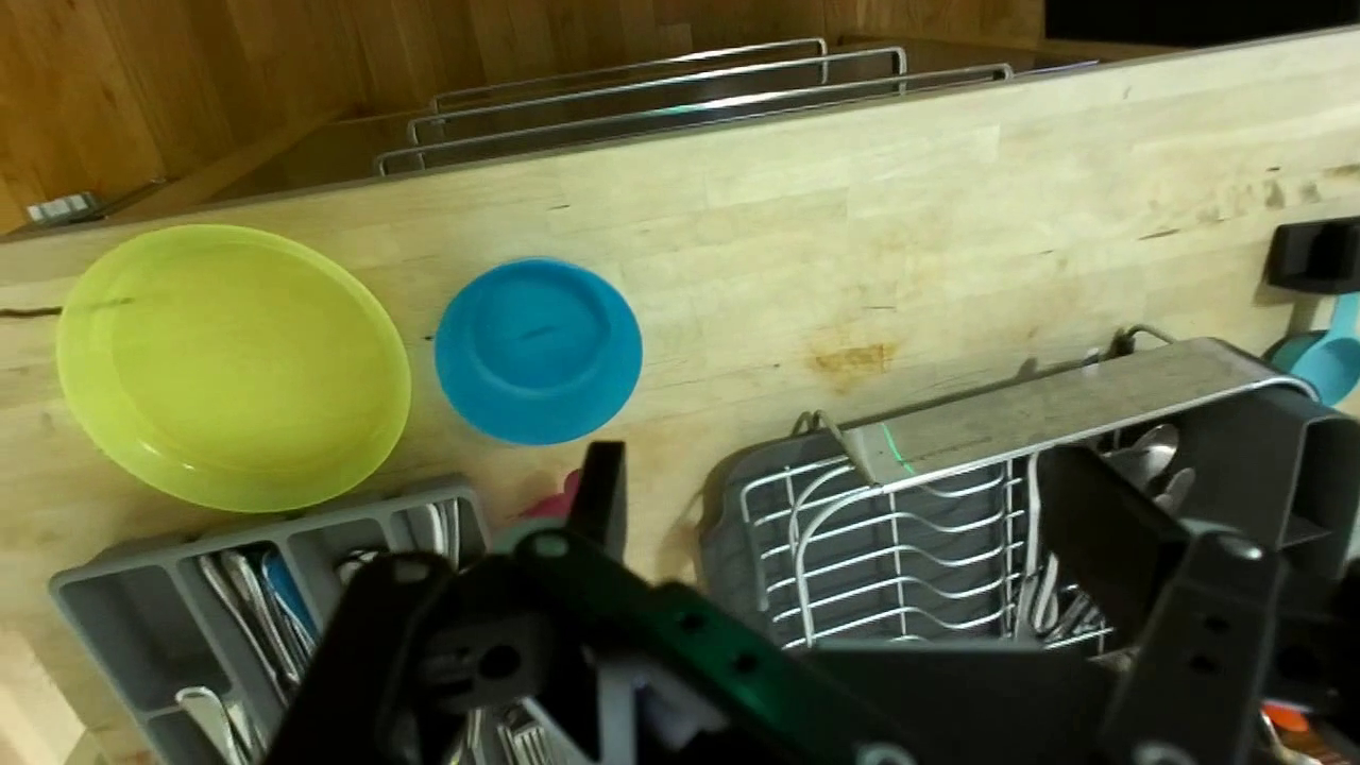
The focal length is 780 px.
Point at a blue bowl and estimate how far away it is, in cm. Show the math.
Position in the image: (540, 336)
Endpoints: (435, 351), (641, 351)
Apparent size = 641 - 435 = 206 px
Real size ~ 12.0 cm
Depth = focal length * real size / apparent size = 780 * 12.0 / 206 = 45.4 cm
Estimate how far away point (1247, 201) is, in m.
0.55
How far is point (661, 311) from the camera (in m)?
0.51
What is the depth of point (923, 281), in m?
0.54
